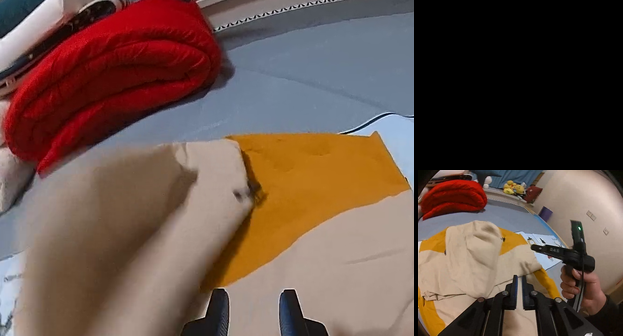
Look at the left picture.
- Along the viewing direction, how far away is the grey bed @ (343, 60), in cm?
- 50.9 cm
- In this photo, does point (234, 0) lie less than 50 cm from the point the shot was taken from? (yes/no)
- no
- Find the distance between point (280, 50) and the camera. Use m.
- 0.647 m
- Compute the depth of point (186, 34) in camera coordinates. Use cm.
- 53.5 cm
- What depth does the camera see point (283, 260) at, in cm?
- 24.3 cm
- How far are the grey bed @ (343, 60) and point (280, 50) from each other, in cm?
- 18.0 cm
